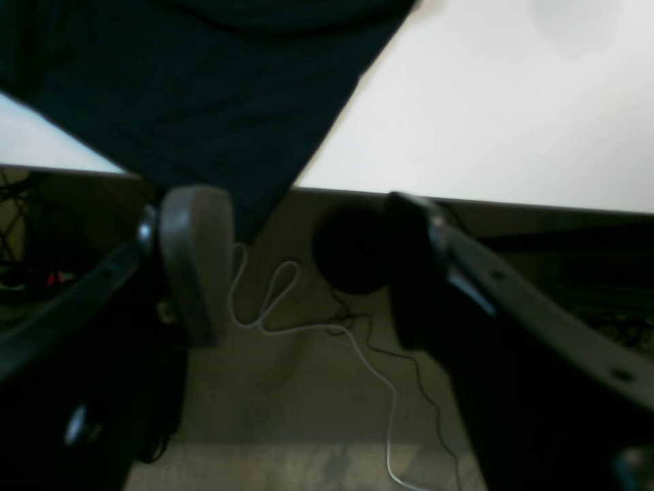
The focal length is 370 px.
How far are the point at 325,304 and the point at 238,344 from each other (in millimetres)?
236

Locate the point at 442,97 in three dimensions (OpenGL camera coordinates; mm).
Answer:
(66, 85, -219)

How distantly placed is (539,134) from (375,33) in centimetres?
11.5

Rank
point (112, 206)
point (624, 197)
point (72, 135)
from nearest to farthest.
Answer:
point (72, 135), point (624, 197), point (112, 206)

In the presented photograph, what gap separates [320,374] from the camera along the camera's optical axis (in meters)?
0.95

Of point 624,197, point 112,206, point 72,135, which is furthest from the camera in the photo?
point 112,206

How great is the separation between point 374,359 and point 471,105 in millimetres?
844

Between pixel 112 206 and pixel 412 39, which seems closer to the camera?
pixel 412 39

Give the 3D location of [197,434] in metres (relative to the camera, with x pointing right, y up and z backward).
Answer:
(-0.316, -0.459, -0.886)

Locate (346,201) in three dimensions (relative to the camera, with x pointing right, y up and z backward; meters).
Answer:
(0.048, 0.112, -0.960)

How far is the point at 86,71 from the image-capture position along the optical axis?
6.96 inches

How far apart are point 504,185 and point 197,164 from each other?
17.4 cm

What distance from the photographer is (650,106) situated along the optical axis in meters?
0.25

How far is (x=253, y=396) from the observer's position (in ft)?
3.00

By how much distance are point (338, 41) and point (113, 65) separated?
117 mm

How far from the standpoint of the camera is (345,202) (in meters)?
0.96

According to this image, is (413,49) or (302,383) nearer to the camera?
(413,49)

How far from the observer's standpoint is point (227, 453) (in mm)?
899

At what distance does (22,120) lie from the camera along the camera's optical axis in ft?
0.57

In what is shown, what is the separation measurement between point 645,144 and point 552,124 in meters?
0.07

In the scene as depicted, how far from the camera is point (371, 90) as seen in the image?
211 millimetres

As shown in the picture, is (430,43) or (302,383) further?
(302,383)

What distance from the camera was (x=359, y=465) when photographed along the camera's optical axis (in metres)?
0.96
